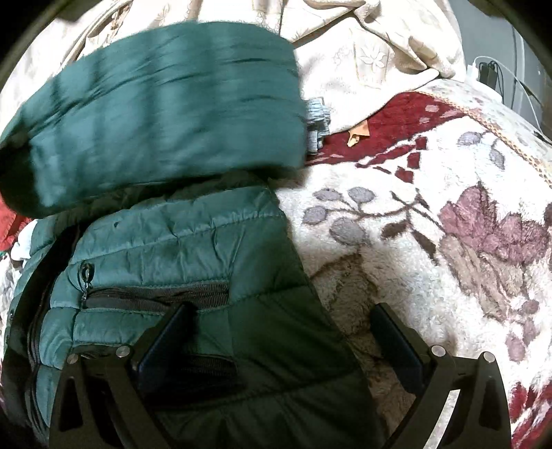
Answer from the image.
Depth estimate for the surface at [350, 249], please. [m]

roughly 0.132 meters

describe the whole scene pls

A dark green quilted jacket with black zips lies on a cream blanket with red and brownish floral patterns, and part of the jacket is lifted or folded over and looks blurry. Two black gripper fingers reach in from the bottom of the view. A cream cloth is bunched up behind the jacket, and there's a white cable at the upper right.

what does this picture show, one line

A gripper's view of a green quilted jacket lying on a flower-patterned blanket, with part of the jacket raised or folded over.

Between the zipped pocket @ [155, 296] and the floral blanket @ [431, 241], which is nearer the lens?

the zipped pocket

